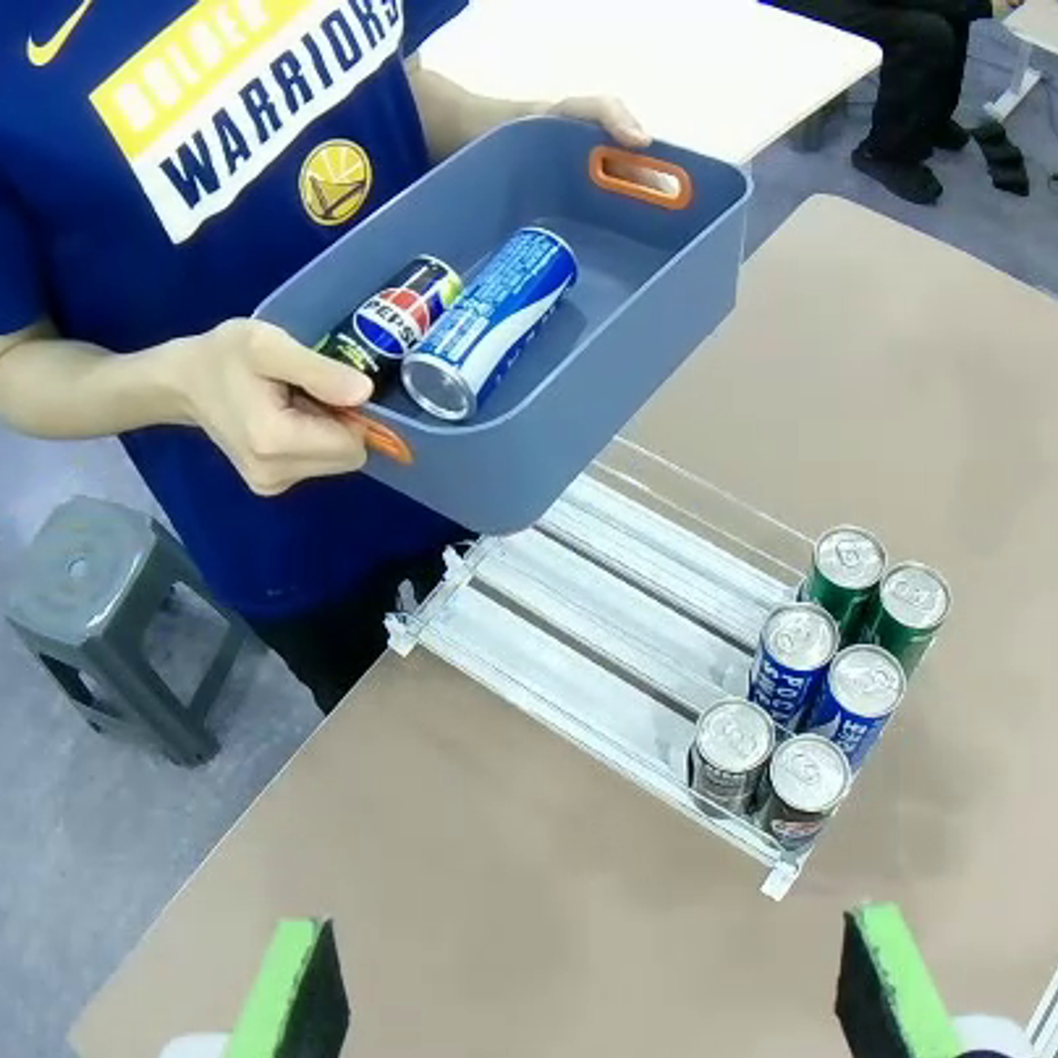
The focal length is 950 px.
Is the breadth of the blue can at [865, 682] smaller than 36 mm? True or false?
False.
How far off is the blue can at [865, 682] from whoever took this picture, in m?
0.595 m.
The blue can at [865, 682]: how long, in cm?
7.1 cm.
